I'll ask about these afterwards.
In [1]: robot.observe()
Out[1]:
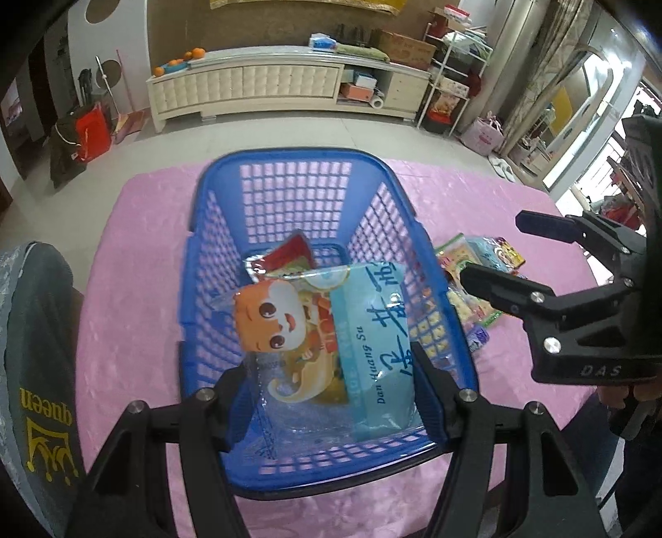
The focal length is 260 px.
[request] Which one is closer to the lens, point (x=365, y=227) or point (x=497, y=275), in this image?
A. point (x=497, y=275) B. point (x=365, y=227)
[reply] A. point (x=497, y=275)
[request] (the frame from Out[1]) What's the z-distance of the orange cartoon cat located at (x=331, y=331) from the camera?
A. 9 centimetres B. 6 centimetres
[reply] A. 9 centimetres
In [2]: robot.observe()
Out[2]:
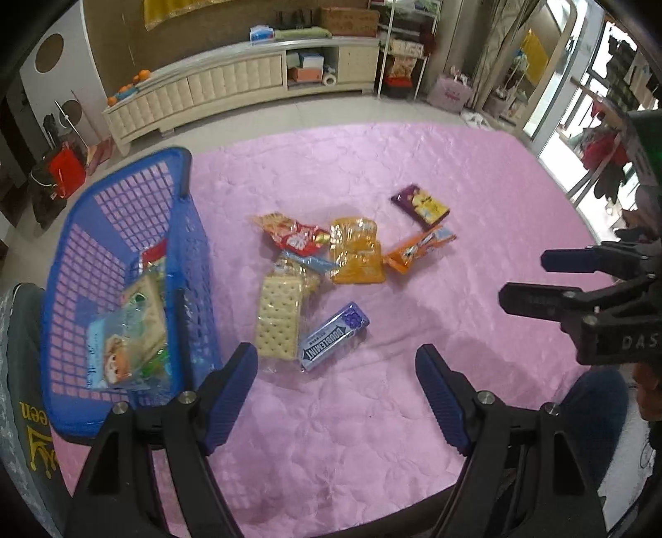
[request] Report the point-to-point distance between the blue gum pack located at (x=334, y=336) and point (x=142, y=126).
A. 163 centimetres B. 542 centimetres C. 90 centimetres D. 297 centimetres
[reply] A. 163 centimetres
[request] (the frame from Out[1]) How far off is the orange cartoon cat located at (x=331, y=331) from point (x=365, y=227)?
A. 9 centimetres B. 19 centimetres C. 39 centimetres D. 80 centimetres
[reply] B. 19 centimetres
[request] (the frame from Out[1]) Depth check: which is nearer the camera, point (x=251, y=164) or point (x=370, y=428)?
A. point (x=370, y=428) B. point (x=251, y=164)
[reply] A. point (x=370, y=428)
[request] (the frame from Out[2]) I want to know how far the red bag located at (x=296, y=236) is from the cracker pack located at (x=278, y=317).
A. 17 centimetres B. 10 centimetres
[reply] B. 10 centimetres
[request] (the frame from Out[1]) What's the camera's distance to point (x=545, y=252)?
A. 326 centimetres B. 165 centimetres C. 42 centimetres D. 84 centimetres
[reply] C. 42 centimetres
